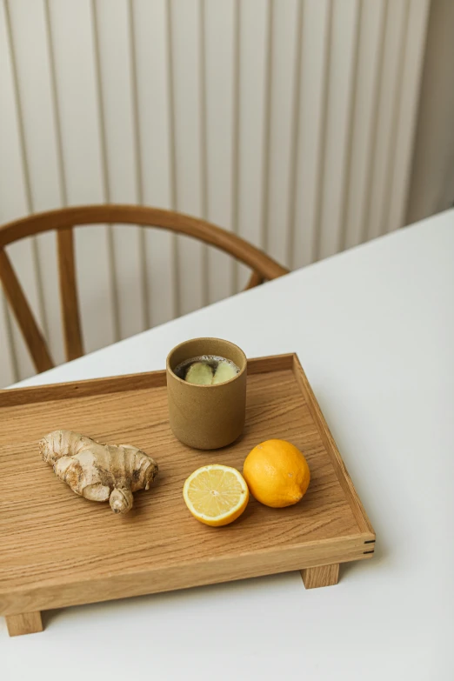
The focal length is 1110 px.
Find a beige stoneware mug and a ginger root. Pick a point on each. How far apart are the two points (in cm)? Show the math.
Beige stoneware mug: pixel (206, 401), depth: about 104.9 cm
Ginger root: pixel (98, 468), depth: about 100.8 cm
Difference across the image: about 11.3 cm
Depth difference = 104.9 - 100.8 = 4.1 cm
Distance = sqrt(difference across the image^2 + depth difference^2) = sqrt(11.3^2 + 4.1^2) = 12.0 cm
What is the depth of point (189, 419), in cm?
106.7
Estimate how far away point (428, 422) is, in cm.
118.0
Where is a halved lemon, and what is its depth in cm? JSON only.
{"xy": [216, 494], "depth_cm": 99.3}
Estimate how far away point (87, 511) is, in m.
1.010
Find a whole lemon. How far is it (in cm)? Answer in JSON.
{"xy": [277, 473], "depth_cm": 98.9}
